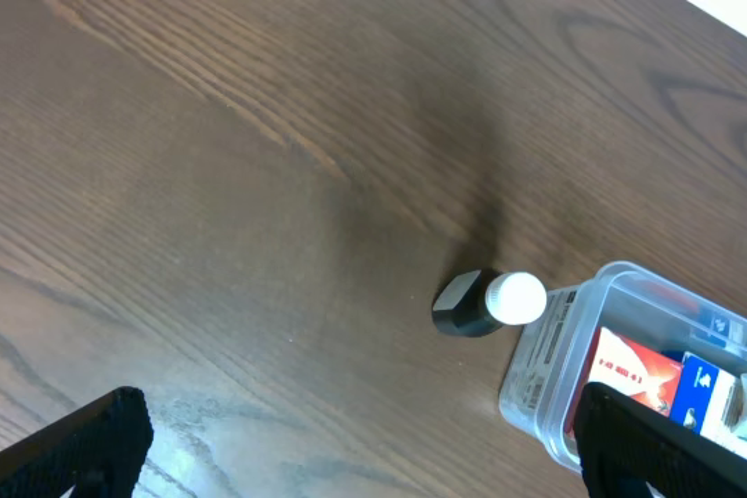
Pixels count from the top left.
From the tips of the fingers, how far is it to the white cap located at column 516, row 298? No need to be exact. -> 187 mm.
Looking down from my wrist, is the container located at column 630, row 302 off to my left? (Y/N) -> N.
Approach-axis distance from fingertips to the container located at column 630, row 302, please. No need to be exact. -> 200 mm.
